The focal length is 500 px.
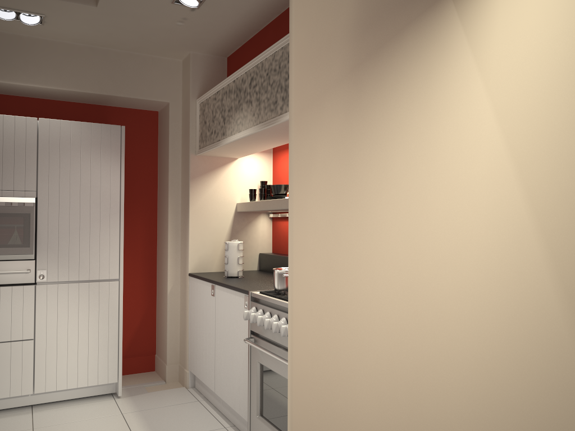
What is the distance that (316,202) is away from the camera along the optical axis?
319mm

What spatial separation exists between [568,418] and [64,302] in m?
4.24

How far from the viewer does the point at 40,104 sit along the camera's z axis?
4.54 meters

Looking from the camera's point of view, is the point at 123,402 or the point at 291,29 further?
the point at 123,402

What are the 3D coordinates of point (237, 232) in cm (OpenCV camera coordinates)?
(-47, 19, 466)

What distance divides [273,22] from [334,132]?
148 inches

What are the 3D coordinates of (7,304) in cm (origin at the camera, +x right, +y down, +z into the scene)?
(-211, 69, 375)

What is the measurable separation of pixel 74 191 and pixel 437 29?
4.15 meters

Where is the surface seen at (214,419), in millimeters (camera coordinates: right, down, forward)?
(-539, 1534, 3689)

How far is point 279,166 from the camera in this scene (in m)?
4.71

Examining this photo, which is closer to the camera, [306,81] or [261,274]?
[306,81]

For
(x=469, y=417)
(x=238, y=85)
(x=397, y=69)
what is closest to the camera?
(x=469, y=417)

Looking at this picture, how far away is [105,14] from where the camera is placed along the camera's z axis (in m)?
3.71

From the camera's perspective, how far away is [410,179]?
241 mm

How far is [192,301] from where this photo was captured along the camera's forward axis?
4.35 m

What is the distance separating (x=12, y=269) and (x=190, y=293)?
1.41m

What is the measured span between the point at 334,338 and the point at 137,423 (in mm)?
3779

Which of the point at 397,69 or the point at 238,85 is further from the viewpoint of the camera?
the point at 238,85

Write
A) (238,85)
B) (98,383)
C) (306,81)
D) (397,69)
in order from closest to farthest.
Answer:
(397,69) → (306,81) → (238,85) → (98,383)

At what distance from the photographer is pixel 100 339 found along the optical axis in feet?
13.3

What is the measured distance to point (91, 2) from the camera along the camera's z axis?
3565 millimetres

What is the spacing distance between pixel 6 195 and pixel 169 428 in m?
2.12

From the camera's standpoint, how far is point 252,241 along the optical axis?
473 centimetres
